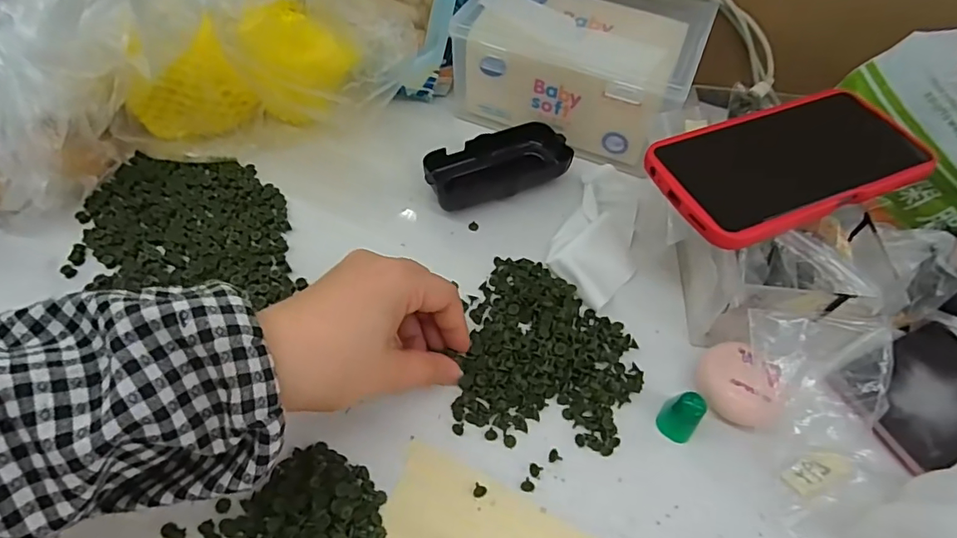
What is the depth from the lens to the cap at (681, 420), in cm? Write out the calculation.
Edge pixels: (695, 391), (666, 437)
True size parallel to the image plane ≈ 3.0 cm
Size in pixels = sqrt((695 - 666)^2 + (437 - 391)^2) = 54 px
Focal length ≈ 520 px
Depth = focal length * true size / size in pixels = 520 * 3.0 / 54 = 28.9 cm
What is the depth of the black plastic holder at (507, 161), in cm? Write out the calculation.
Edge pixels: (431, 187), (566, 141)
True size parallel to the image plane ≈ 10.9 cm
Size in pixels = sqrt((566 - 431)^2 + (187 - 141)^2) = 143 px
Depth = focal length * true size / size in pixels = 520 * 10.9 / 143 = 39.6 cm
